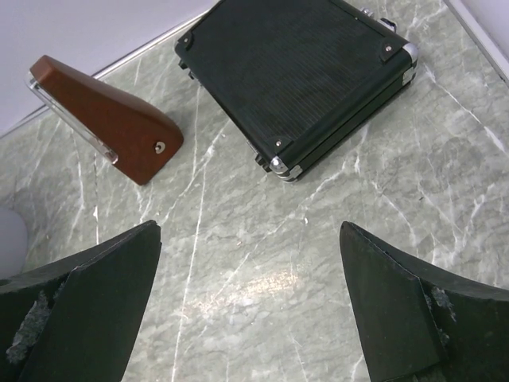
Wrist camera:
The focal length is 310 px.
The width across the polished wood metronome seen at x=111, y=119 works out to 3 inches.
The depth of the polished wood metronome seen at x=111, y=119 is 16 inches.
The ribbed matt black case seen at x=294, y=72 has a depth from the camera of 15 inches.
